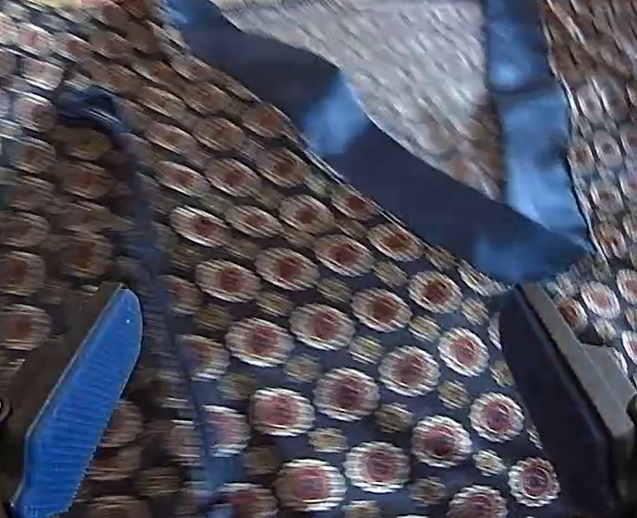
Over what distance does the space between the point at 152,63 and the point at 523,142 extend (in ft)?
0.54

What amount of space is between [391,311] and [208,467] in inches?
2.79

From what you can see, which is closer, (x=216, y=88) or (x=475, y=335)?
(x=475, y=335)

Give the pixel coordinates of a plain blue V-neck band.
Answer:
[421,173]

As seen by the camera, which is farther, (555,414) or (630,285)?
(630,285)

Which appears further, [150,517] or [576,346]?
[150,517]

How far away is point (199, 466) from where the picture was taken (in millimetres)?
136

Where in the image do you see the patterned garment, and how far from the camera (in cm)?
(296, 322), 16.5 cm

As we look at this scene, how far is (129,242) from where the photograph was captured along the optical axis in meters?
0.17

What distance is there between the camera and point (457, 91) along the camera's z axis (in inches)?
9.84

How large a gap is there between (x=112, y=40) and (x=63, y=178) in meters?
0.08

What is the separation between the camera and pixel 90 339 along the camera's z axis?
0.09 metres

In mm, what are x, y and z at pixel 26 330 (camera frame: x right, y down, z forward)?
(-83, 24, 148)

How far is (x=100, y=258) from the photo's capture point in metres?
0.17

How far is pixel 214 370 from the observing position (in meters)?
0.15

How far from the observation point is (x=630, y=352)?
0.546 feet

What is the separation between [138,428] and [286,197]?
0.09 meters

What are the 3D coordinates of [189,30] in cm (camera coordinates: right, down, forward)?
(-6.0, -10.4, 24.4)

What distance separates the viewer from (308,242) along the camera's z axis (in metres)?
0.18
